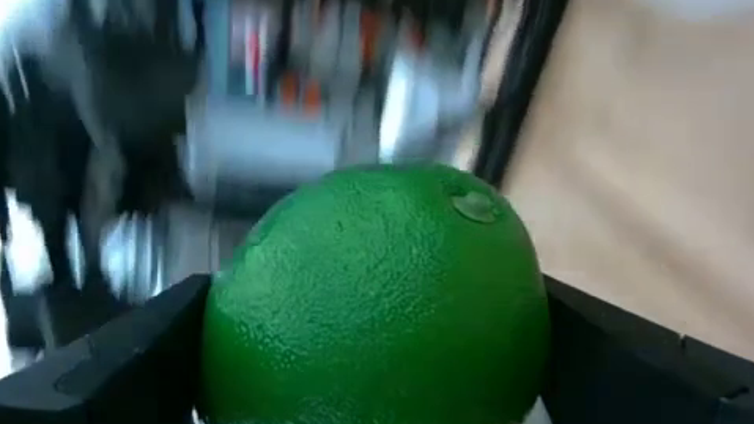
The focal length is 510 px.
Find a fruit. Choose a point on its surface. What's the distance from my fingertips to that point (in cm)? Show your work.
Where the fingertips would meet: at (360, 291), depth ≈ 10.9 cm
Fruit: at (377, 320), depth ≈ 8.0 cm
Forward = object depth - fingertip depth = 8.0 - 10.9 = -2.9 cm
Right of the fingertips ≈ 0.0 cm
Down from the fingertips ≈ 0.0 cm
Total distance = √(forward² + right² + down²) = √((-2.9)² + 0.0² + 0.0²) = 2.9 cm
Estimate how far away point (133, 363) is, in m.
0.069
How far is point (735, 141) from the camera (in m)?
0.342
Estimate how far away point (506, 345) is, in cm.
8.0
